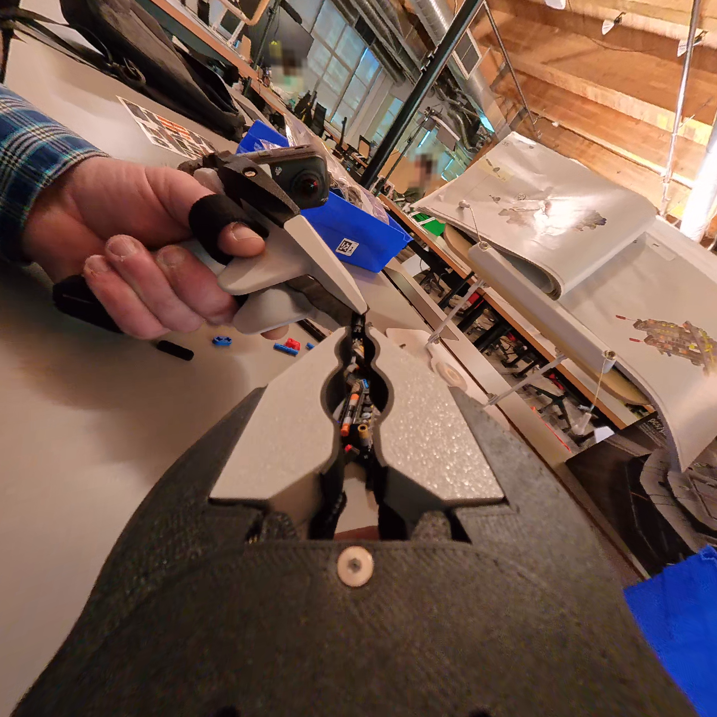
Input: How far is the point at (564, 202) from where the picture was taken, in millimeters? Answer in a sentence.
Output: The distance between the lens and the point at (564, 202) is 399mm.
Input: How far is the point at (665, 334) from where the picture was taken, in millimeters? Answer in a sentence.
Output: The distance between the lens and the point at (665, 334) is 350mm.
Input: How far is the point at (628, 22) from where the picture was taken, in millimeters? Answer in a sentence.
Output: The distance between the lens and the point at (628, 22) is 3242mm.
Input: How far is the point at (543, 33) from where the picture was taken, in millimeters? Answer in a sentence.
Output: The distance between the lens and the point at (543, 33) is 4156mm.
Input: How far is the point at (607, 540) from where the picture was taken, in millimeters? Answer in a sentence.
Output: The distance between the lens and the point at (607, 540) is 426mm.
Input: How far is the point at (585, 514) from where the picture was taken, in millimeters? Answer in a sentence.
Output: The distance between the lens and the point at (585, 514) is 442mm.
